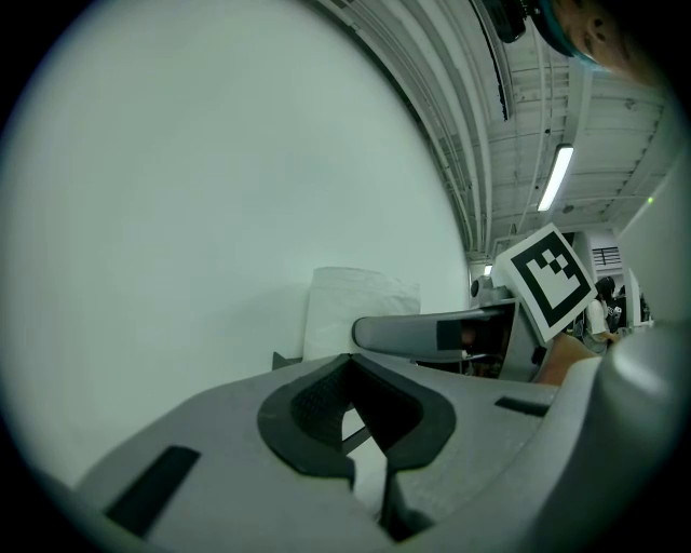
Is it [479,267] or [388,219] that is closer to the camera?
[388,219]

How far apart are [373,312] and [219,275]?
142 millimetres

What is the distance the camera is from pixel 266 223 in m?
0.165

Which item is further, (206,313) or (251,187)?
(251,187)

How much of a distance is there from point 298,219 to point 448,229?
1.551 m

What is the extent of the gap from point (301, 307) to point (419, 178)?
34.66 inches

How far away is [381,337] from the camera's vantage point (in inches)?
4.37

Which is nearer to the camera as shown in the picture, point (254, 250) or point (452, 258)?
point (254, 250)

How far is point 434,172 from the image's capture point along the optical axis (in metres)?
1.227

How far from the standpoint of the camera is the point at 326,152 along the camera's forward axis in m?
0.242

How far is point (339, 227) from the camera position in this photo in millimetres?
254

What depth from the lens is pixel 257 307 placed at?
0.153 metres

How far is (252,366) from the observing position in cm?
14.1

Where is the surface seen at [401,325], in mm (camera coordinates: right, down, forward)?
(37, 35, 106)

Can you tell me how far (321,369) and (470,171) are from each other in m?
2.034

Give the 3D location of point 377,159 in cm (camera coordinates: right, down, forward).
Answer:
(8.5, -32.0, 38.9)

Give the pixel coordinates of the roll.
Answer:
(352,301)

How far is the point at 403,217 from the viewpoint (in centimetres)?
47.7
